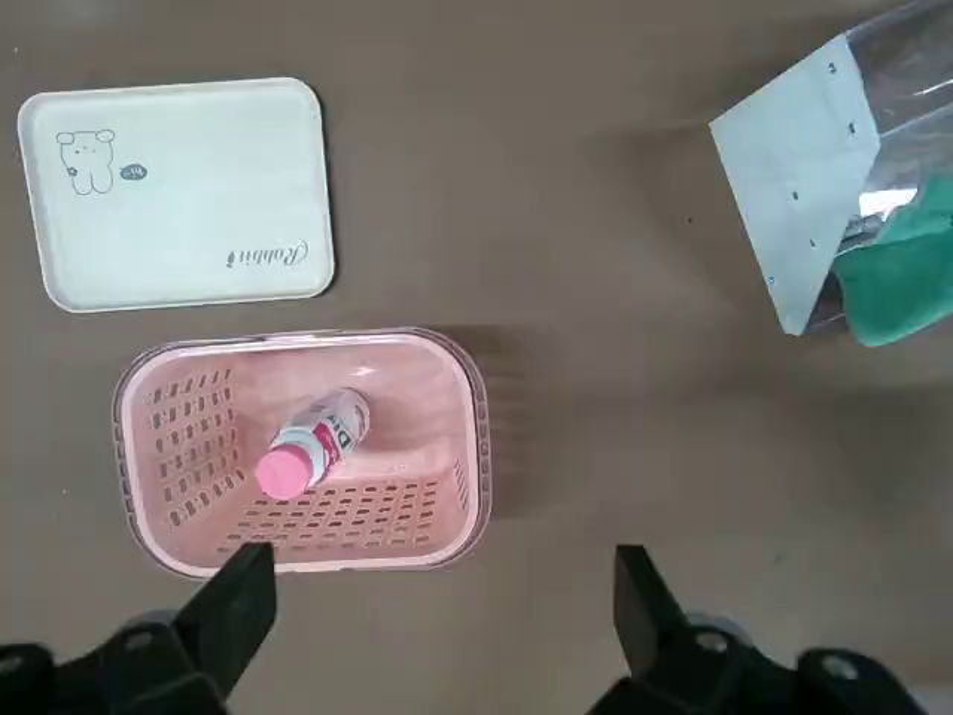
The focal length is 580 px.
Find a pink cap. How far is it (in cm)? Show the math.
Location: (283, 472)
Edge pixels: (259, 484), (310, 459)
Apparent size = √((310 - 259)² + (484 - 459)²) = 57 px
Real size ≈ 4.1 cm
Depth = focal length · real size / apparent size = 580 · 4.1 / 57 = 41.7 cm
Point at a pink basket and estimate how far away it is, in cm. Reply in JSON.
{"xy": [200, 408], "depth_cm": 55.5}
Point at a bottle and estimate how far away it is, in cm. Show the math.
Location: (322, 432)
Edge pixels: (290, 420), (333, 465)
Apparent size = √((333 - 290)² + (465 - 420)²) = 62 px
Real size ≈ 5.3 cm
Depth = focal length · real size / apparent size = 580 · 5.3 / 62 = 49.6 cm
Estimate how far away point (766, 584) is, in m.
0.66
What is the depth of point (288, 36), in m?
0.58
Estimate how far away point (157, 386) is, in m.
0.48
